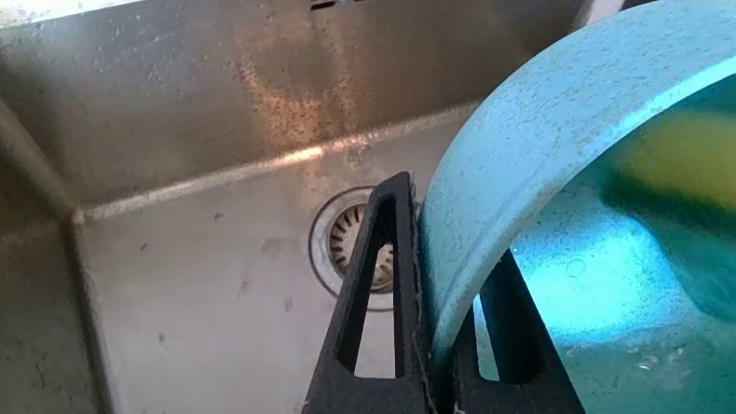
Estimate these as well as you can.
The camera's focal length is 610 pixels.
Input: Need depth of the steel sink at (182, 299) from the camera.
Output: 504mm
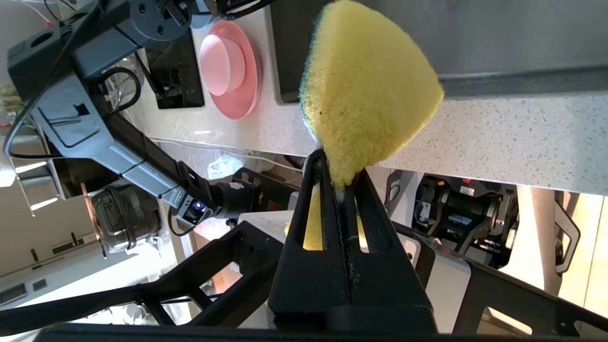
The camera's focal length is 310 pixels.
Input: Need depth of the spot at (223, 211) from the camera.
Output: 685mm
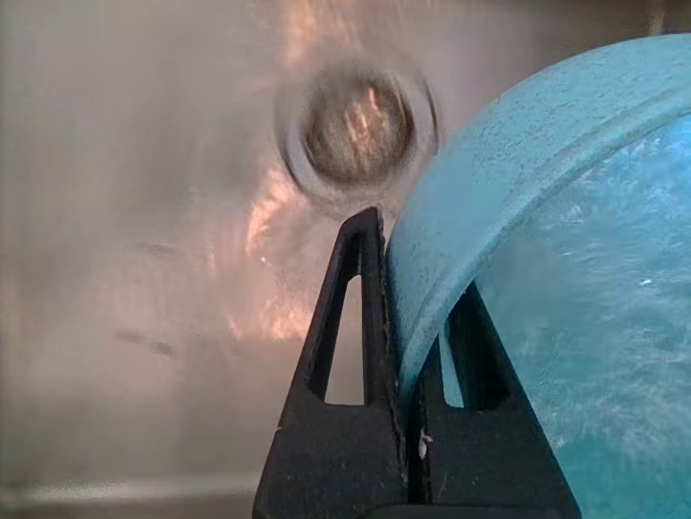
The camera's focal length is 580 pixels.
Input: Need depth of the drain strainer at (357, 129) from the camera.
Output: 424mm
